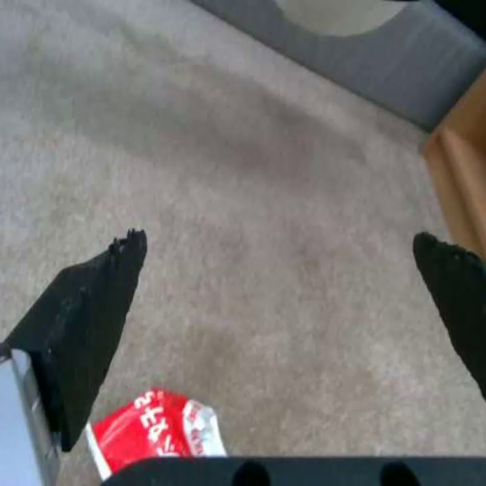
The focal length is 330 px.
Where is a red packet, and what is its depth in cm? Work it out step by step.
Location: (154, 433)
Opposite edges: (88, 442), (216, 416)
Size in the image = √((216 - 88)² + (442 - 416)²) = 131 px
Actual size ≈ 10.5 cm
Distance = focal length · actual size / size in the image = 330 · 10.5 / 131 = 26.5 cm
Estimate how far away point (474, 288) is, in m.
0.094
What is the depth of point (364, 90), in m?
0.756
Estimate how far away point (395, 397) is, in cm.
43.1
